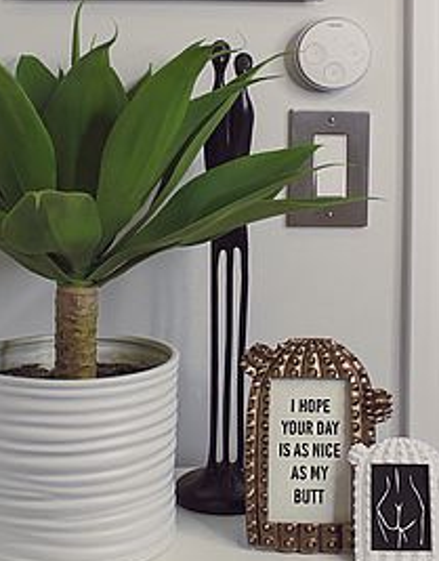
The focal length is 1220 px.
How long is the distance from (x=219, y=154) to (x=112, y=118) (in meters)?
0.14

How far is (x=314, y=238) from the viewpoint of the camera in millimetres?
1354

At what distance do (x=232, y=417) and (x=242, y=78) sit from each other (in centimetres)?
44

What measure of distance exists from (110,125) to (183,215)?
0.11 meters

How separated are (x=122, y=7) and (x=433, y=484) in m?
0.62

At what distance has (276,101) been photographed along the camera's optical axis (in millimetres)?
1337

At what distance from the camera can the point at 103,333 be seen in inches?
53.7

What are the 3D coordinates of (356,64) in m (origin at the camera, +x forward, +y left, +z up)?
(1.31, -0.15, 0.23)

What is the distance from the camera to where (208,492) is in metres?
1.22

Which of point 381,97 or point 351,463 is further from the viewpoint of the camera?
point 381,97

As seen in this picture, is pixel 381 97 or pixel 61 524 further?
pixel 381 97

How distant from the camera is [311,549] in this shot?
111 cm

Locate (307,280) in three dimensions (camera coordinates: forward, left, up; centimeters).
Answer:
(136, -10, 0)

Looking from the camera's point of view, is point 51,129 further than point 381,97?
No

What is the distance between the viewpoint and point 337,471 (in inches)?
43.9

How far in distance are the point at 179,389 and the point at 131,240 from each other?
0.32 metres

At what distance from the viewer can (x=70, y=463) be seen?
1030 mm

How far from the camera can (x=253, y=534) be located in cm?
112

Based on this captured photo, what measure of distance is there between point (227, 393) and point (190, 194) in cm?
24

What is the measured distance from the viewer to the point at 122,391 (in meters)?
1.05

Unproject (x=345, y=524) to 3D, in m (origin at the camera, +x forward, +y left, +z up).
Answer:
(1.11, -0.12, -0.22)
